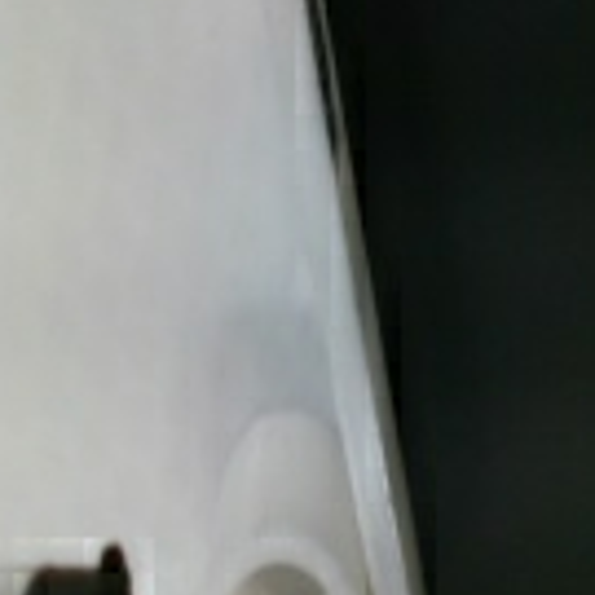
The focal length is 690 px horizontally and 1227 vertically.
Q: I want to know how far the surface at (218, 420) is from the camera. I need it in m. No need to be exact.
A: Approx. 0.16 m.
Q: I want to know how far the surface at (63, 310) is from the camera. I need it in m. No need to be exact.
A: Approx. 0.15 m.
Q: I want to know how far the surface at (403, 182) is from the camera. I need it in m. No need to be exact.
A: Approx. 0.14 m.
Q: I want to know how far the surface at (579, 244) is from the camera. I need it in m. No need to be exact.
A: Approx. 0.14 m.
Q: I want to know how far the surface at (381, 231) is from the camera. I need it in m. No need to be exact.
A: Approx. 0.15 m.
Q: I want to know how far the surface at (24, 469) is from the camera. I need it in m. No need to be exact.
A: Approx. 0.16 m.
